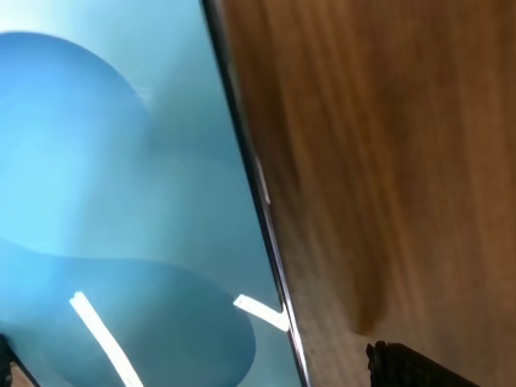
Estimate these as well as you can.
Relative to the hand, does the phone fall on the left or right?
Left.
in the cam frame, jaws up or down toward the phone
Up.
